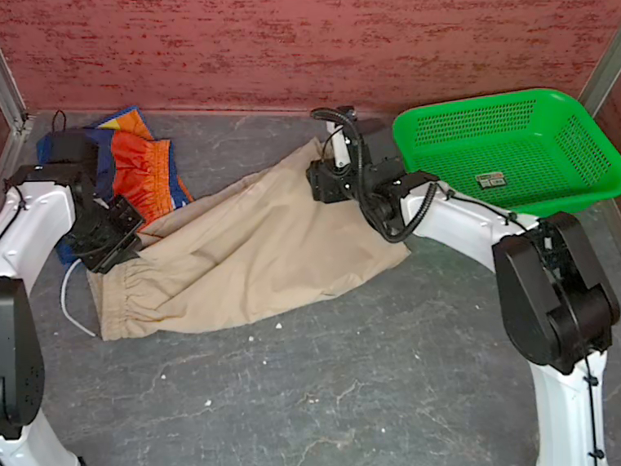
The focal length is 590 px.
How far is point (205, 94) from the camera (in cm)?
124.4
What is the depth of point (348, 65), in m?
1.173
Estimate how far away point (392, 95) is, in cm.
123.1
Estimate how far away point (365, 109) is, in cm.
128.0
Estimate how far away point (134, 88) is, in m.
1.225
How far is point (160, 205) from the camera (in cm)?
102.9
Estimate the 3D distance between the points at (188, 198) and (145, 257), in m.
0.207
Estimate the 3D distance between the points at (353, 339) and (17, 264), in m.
0.568
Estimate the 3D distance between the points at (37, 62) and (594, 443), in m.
1.102
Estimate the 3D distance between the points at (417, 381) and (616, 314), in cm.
38.1
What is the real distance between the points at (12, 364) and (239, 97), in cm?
84.0
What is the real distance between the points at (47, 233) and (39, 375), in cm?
14.3
